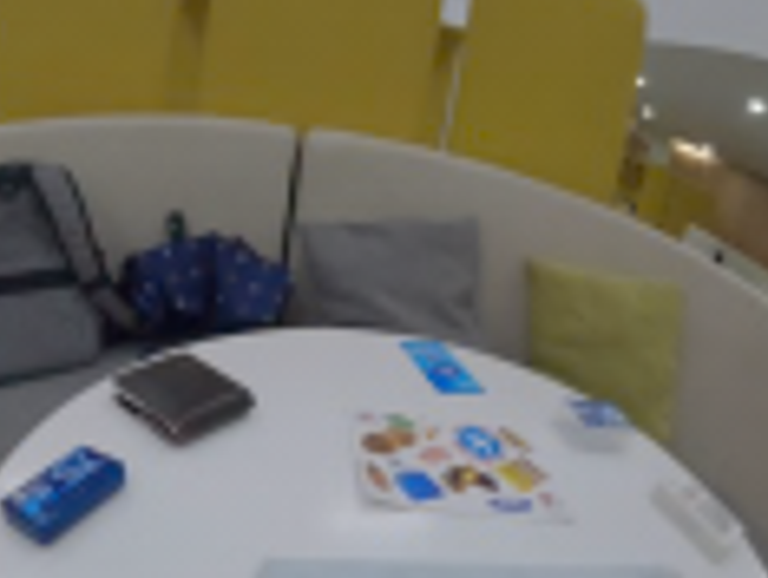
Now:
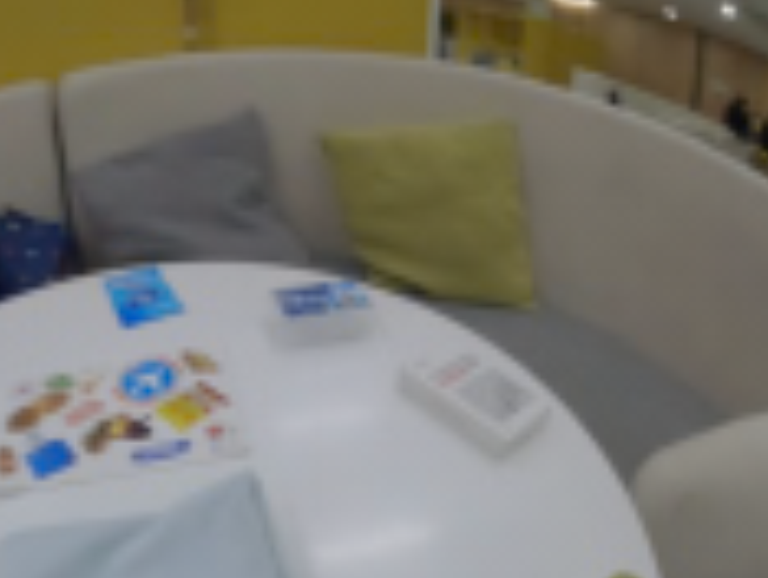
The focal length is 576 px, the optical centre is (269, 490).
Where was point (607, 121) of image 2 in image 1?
[757, 305]
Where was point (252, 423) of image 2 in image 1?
[568, 500]
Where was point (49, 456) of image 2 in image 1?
[416, 483]
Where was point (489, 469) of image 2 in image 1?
[712, 568]
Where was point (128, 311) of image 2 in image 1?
[436, 378]
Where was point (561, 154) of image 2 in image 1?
[715, 326]
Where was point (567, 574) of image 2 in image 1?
out of view
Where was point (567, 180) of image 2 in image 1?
[715, 350]
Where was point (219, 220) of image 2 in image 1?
[435, 312]
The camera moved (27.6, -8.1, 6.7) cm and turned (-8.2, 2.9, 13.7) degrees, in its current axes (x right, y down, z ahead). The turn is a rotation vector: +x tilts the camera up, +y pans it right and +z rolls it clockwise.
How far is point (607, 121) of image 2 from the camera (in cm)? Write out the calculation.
Same point in image 1: (757, 305)
Lens distortion: too large to triangulate
Depth ≈ 80.4 cm
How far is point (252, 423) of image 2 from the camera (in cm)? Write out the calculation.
Same point in image 1: (568, 500)
Lens distortion: too large to triangulate
Depth ≈ 46.9 cm
